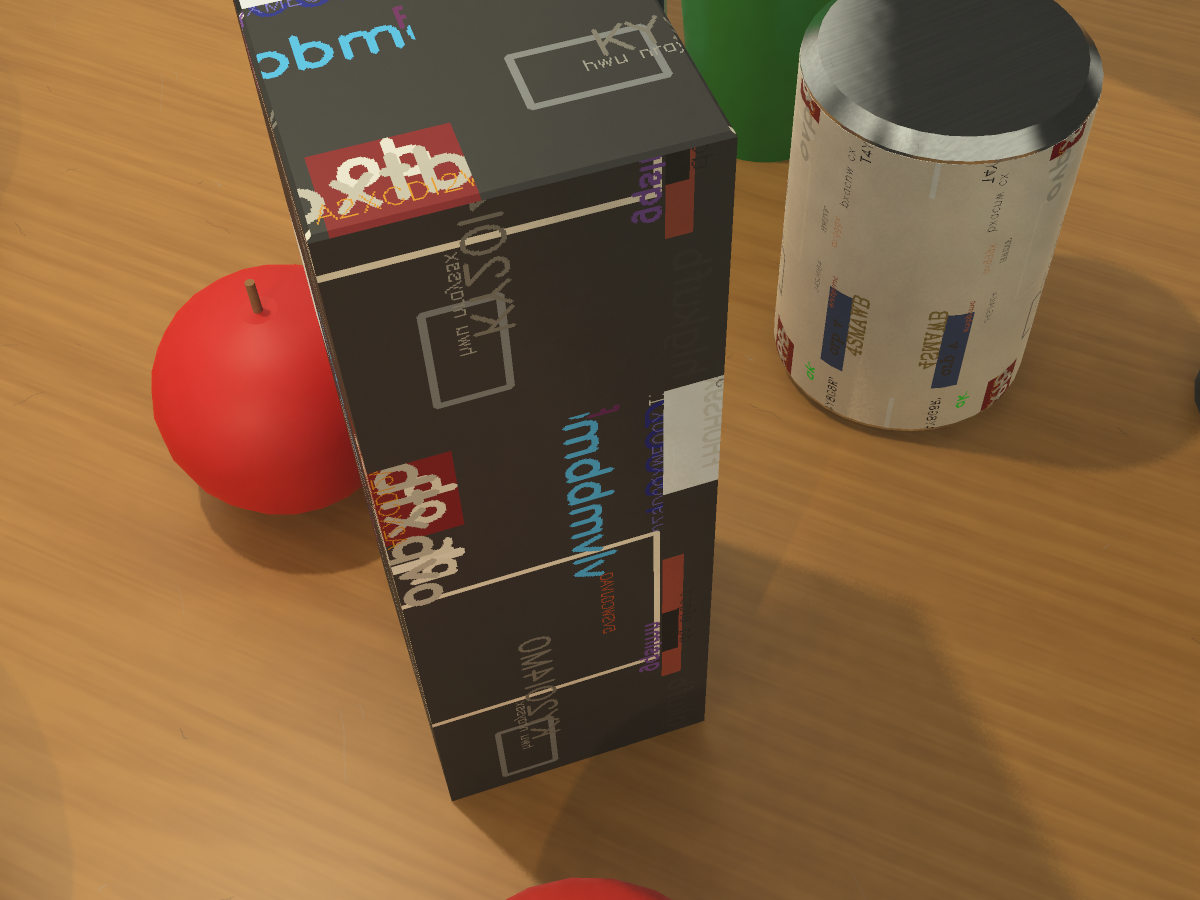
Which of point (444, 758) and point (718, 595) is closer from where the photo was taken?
point (444, 758)

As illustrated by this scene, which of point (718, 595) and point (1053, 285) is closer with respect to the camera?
point (718, 595)

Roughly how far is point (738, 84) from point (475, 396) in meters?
0.258

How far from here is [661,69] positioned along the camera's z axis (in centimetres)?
23.5

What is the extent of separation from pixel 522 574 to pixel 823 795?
0.374ft

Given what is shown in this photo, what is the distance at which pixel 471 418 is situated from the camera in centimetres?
25.7

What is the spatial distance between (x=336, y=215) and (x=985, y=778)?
232mm

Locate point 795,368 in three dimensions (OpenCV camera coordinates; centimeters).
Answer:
(5.7, -2.4, 43.6)

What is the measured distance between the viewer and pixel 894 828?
36.1cm

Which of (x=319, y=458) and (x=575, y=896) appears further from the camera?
(x=319, y=458)

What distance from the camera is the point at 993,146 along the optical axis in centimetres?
34.7

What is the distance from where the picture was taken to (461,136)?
227 millimetres

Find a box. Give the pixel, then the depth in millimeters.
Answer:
(519,346), 246 millimeters

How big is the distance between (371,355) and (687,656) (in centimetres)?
14.1

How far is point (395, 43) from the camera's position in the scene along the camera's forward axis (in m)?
0.241

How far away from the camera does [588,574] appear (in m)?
0.307

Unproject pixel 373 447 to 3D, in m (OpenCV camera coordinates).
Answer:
(-0.039, 0.000, 0.254)

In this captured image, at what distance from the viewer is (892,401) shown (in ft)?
1.374
